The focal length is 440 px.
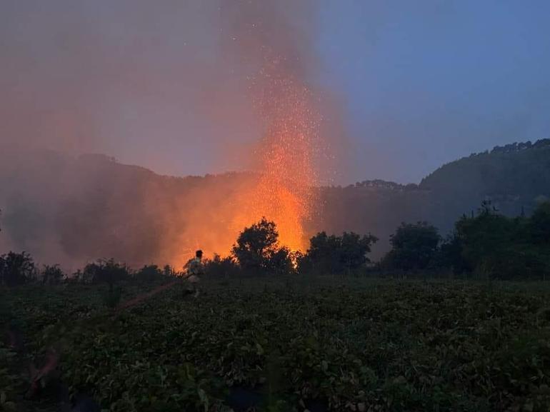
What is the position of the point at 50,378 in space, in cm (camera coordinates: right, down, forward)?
(-536, 411, 1048)

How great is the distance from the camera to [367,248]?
2746 inches

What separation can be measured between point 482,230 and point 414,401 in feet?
160

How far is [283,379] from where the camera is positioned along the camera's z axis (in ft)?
25.8

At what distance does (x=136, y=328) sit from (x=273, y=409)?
819 centimetres

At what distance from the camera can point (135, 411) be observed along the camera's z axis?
6527mm

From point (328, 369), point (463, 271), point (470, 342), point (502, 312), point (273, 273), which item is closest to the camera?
point (328, 369)

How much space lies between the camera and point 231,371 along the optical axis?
9125 mm

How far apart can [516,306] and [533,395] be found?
8793mm

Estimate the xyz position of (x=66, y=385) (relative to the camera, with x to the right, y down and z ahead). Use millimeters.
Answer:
(-4793, 4143, 10109)

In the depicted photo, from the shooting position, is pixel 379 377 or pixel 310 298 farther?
pixel 310 298

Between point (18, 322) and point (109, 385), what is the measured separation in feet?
37.8

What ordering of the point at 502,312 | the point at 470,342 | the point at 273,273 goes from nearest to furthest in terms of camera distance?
the point at 470,342 < the point at 502,312 < the point at 273,273

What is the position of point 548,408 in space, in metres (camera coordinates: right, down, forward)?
(3.64, 2.70, 5.84)

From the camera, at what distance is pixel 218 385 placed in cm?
738

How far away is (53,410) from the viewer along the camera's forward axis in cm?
904

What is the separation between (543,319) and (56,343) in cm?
1331

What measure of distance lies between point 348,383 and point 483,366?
246cm

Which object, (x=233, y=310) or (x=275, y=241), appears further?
(x=275, y=241)

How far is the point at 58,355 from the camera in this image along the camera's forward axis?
11.2 m

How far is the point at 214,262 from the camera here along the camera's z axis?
63.5 metres

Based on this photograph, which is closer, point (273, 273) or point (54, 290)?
point (54, 290)

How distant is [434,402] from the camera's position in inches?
260
